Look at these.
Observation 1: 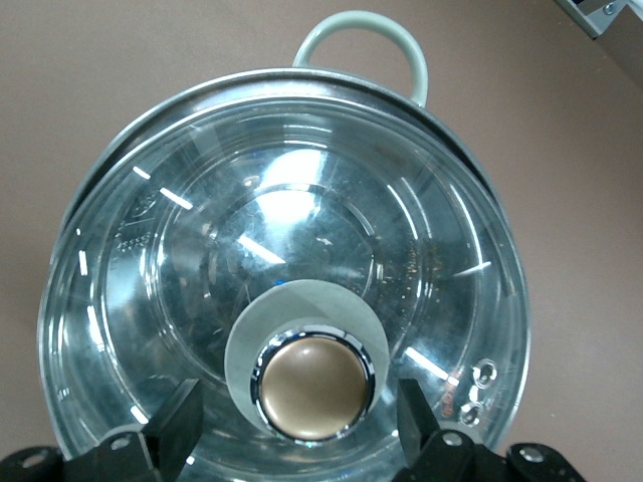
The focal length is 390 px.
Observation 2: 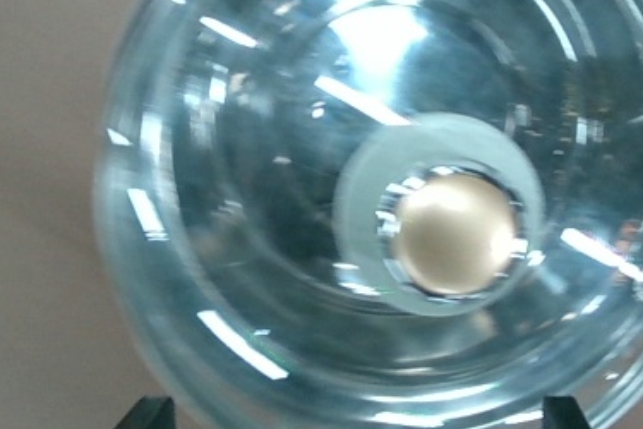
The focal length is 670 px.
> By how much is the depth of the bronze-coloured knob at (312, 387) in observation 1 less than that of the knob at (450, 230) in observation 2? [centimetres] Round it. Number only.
6
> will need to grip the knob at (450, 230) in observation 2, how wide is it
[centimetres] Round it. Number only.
4
